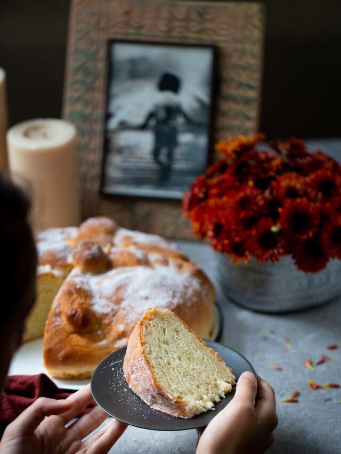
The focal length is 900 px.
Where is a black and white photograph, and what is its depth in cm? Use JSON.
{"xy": [157, 118], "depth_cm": 119.9}
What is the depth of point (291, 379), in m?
0.937
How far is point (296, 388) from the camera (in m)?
0.925
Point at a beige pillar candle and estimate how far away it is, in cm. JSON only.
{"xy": [46, 170], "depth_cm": 113.8}
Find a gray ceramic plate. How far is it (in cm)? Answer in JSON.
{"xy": [142, 412], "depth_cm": 80.1}
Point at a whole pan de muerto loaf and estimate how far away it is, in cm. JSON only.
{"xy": [110, 292], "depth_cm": 94.6}
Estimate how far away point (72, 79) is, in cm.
123.6
